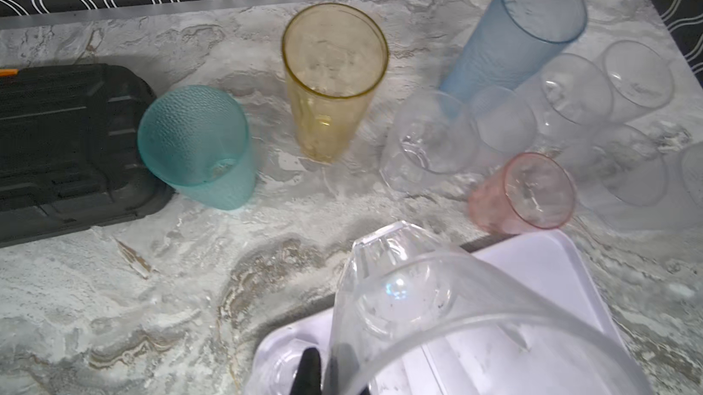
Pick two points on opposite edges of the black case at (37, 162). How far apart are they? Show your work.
Physical size ≈ 14.6 cm
Edge pixels: (20, 70), (52, 236)
Apparent size = √((52 - 20)² + (236 - 70)²) = 169 px
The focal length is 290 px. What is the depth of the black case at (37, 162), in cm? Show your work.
Distance from the camera = focal length × physical size / apparent size = 290 × 14.6 / 169 = 25.1 cm
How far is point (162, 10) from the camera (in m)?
0.39
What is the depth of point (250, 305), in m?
0.29
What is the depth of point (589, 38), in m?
0.44
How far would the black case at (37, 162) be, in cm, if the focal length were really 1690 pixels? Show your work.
Distance from the camera = focal length × physical size / apparent size = 1690 × 14.6 / 169 = 146.0 cm
